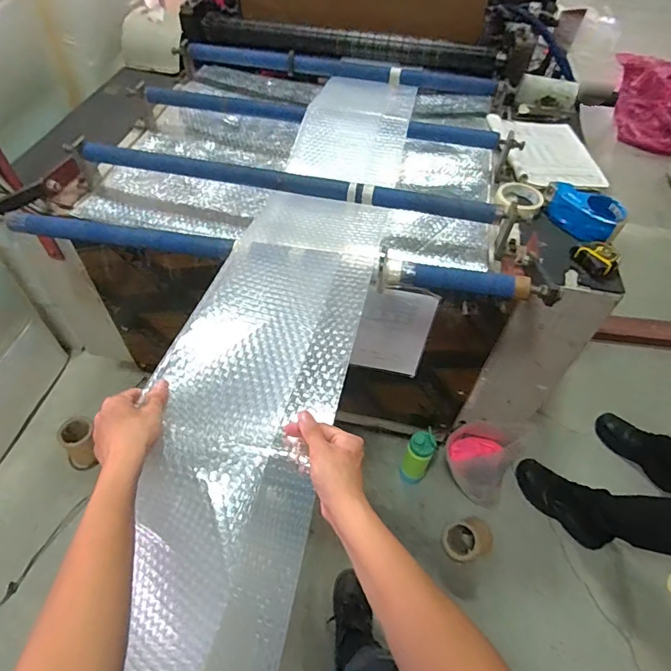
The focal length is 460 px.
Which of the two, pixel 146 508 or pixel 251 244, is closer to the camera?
pixel 146 508

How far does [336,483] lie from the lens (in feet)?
1.46

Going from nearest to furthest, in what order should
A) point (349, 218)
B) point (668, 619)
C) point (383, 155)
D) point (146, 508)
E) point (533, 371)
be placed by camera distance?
point (146, 508)
point (349, 218)
point (383, 155)
point (533, 371)
point (668, 619)

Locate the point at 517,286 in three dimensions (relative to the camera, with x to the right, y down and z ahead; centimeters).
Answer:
(27.9, -7.4, 71.1)

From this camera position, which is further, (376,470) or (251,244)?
(376,470)

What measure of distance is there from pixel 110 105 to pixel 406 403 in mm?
1116

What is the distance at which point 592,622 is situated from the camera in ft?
3.89

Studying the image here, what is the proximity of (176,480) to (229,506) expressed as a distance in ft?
0.23

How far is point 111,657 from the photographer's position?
345 millimetres

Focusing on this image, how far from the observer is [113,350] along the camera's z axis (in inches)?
62.14

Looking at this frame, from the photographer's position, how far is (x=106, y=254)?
3.436 feet

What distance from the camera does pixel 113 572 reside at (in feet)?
1.25

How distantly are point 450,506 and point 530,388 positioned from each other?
0.43 meters

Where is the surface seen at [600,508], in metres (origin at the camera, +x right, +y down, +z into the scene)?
(0.675, 0.440, 1.175)

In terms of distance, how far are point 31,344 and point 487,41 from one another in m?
1.64

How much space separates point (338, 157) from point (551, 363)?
644 mm

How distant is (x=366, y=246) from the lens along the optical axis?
0.76 m

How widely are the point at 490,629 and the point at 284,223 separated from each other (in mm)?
1111

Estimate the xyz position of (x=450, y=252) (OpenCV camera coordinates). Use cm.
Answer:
(21.9, -15.9, 88.5)

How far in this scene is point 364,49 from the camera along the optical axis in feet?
4.16

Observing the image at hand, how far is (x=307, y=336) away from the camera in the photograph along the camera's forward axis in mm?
612

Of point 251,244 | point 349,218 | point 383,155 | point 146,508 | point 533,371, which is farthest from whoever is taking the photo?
point 533,371

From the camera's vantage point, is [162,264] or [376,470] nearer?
[162,264]
